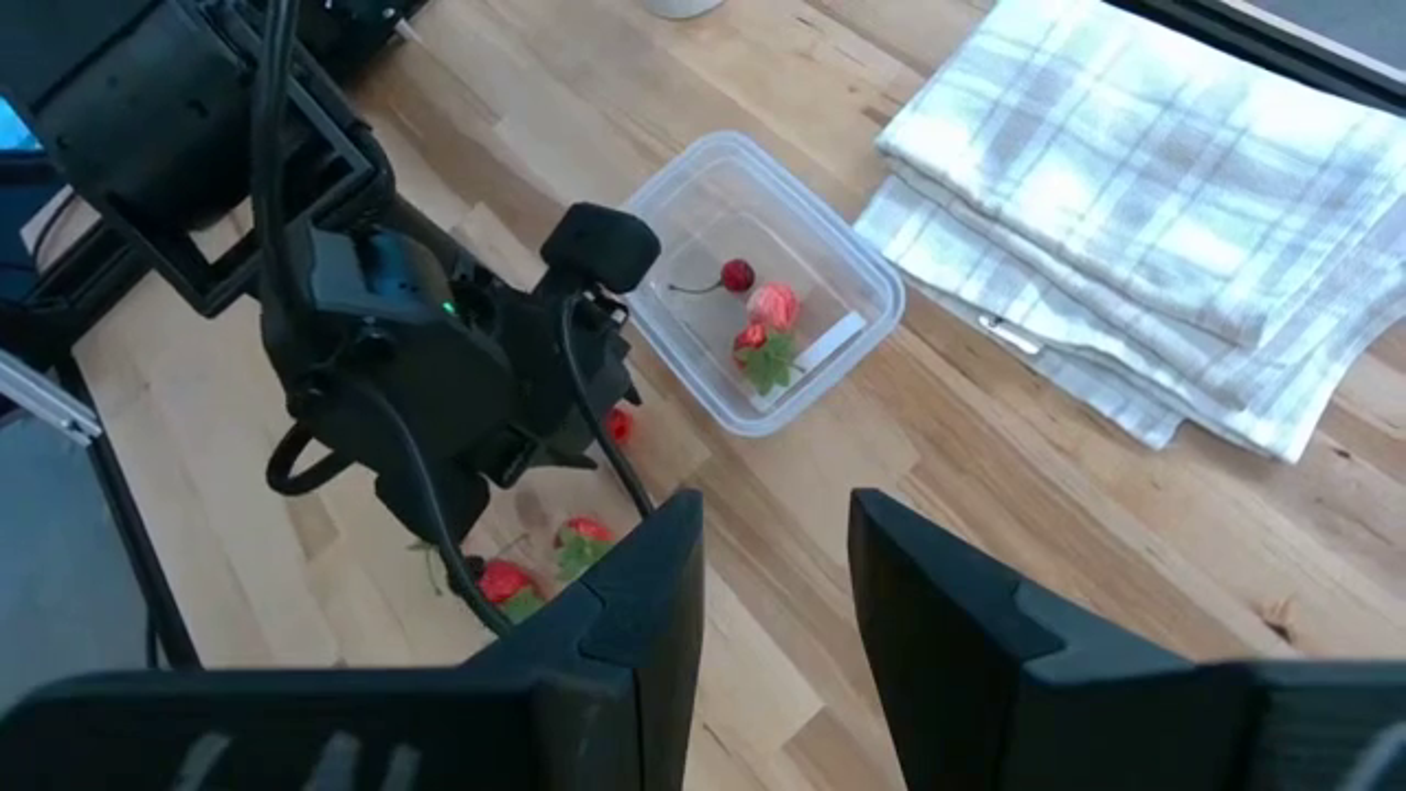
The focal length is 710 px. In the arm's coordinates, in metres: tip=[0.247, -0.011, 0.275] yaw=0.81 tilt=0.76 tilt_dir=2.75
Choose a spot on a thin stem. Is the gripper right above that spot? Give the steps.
Thin stem: at (704, 291)
Spot straight below the gripper: (918, 612)
Error right in the image ≈ -0.115 m
Error up in the image ≈ 0.199 m
Image right, in the arm's axes = (cos(yaw), sin(yaw)) = (cos(0.81), sin(0.81)) = (0.689, 0.724)
Image up, in the arm's axes = (-sin(yaw), cos(yaw)) = (-0.724, 0.689)
Move = error right * image right + error up * image up = -0.115 * (0.689, 0.724) + 0.199 * (-0.724, 0.689) = (-0.223, 0.054) m
New position = tip + move = (0.247, -0.011) + (-0.223, 0.054) = (0.024, 0.043) m
Length of the move = sqrt((-0.223)^2 + 0.054^2) = 0.229 m
Lined up (within 0.02 m)? 0.229 >= 0.02, so no
